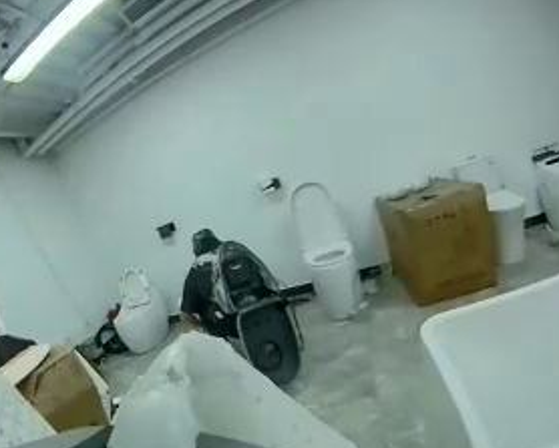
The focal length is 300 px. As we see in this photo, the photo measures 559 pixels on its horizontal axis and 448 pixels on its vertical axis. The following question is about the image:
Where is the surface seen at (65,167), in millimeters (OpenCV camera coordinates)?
(-2488, -796, 3086)

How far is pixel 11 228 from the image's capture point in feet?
7.386

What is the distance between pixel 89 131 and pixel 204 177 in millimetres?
1498

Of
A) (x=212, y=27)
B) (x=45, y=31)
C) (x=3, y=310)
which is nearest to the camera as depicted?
(x=45, y=31)

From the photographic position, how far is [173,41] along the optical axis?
2.490 m

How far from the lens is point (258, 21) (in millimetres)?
2727

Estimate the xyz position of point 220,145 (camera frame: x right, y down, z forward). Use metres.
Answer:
(-0.526, -0.756, 2.944)

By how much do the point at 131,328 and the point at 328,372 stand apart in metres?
1.851

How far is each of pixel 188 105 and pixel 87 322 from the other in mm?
2618

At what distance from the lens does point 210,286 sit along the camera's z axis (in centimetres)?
173.0

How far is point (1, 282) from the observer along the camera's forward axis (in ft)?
6.425

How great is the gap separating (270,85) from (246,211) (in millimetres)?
1178

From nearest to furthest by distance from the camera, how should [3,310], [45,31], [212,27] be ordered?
[45,31]
[3,310]
[212,27]

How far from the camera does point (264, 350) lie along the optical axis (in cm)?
161.3

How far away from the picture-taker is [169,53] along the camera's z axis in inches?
103.25

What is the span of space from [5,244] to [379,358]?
10.761ft

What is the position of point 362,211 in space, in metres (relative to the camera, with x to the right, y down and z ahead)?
(0.739, -0.111, 2.952)

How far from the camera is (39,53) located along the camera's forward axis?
1621 millimetres

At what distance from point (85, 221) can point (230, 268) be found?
252.3cm

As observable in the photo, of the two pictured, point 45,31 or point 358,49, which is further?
point 358,49

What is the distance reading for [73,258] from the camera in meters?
2.924

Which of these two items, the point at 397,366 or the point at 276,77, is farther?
the point at 276,77
